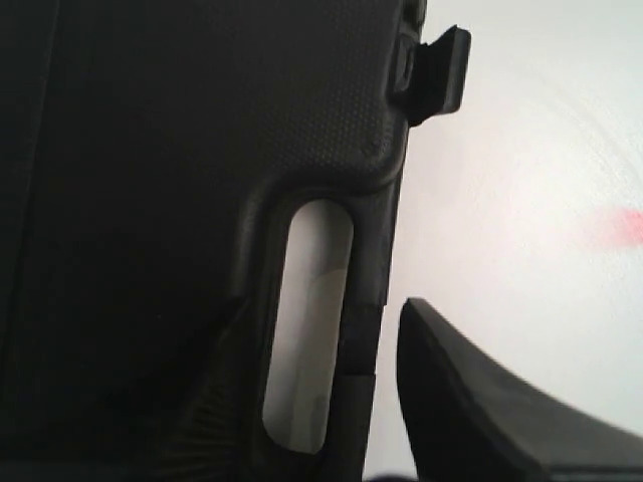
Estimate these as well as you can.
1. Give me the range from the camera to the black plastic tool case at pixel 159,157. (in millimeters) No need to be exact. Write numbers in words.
one hundred fifty-three millimetres
